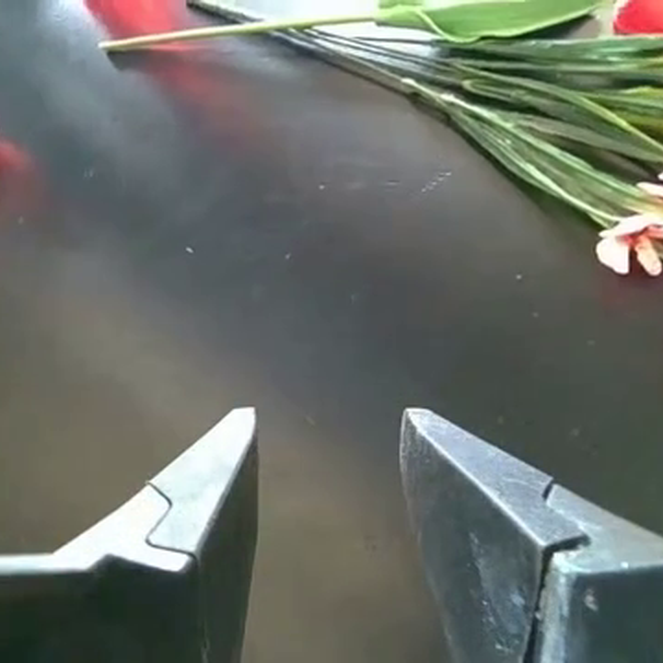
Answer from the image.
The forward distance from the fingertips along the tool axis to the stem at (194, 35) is 0.30 m.
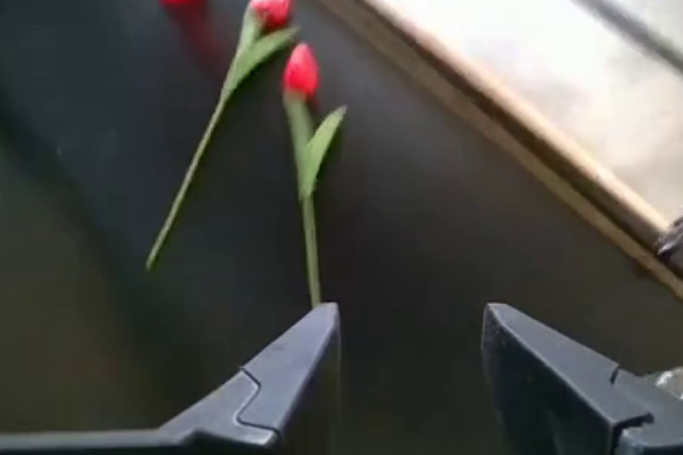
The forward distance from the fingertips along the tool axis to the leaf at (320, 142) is 0.42 m.
